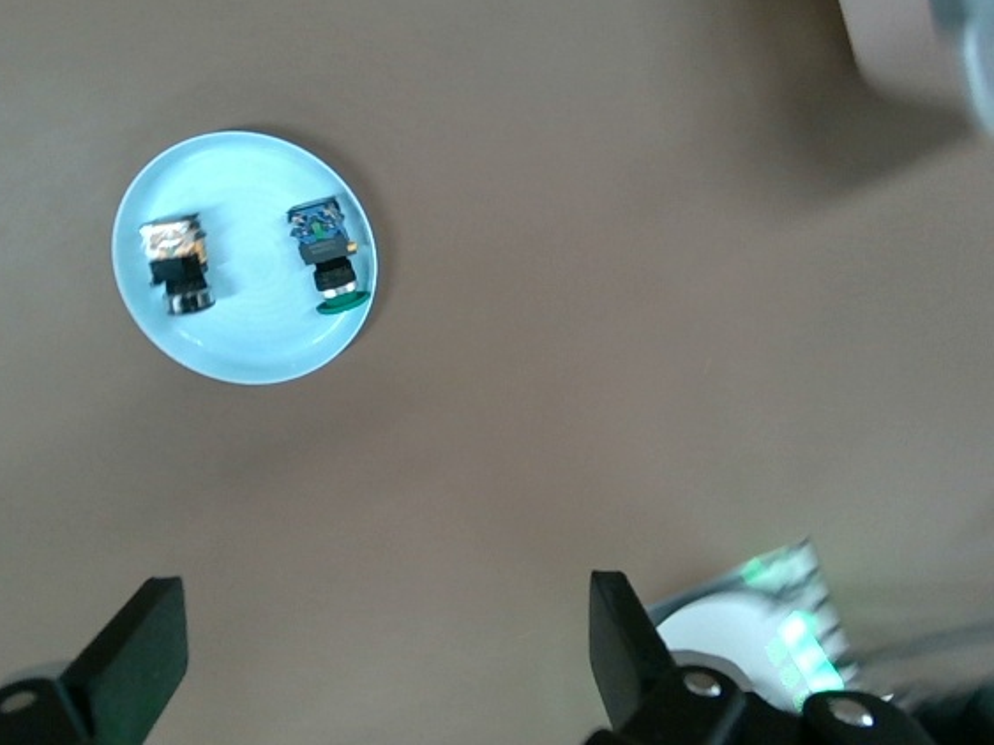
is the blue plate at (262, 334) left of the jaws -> Yes
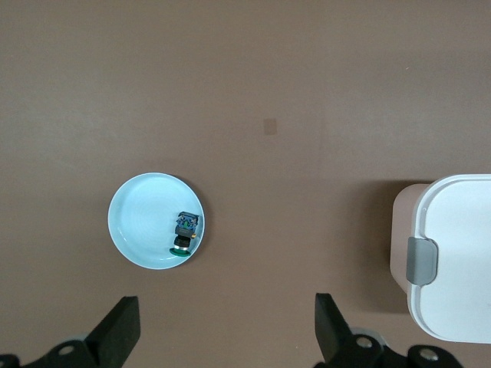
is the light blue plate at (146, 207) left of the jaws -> Yes
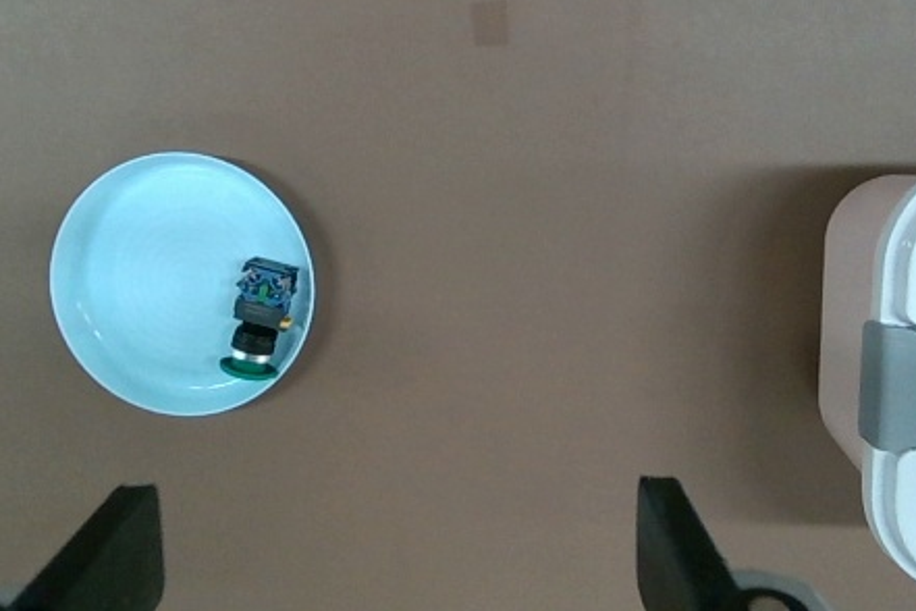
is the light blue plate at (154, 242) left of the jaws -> Yes
